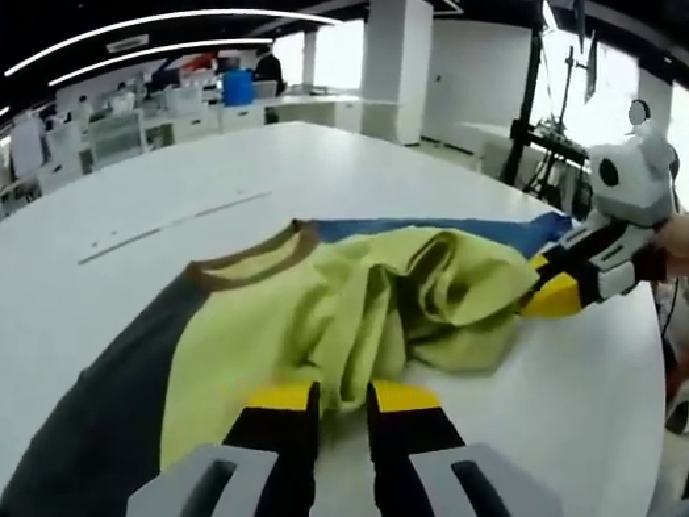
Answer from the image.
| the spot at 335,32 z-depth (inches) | 170.5 |
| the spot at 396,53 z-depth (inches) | 128.3 |
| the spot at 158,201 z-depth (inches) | 14.2 |
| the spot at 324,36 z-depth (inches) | 178.4 |
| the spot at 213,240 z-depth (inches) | 11.1 |
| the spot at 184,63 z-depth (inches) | 168.5 |
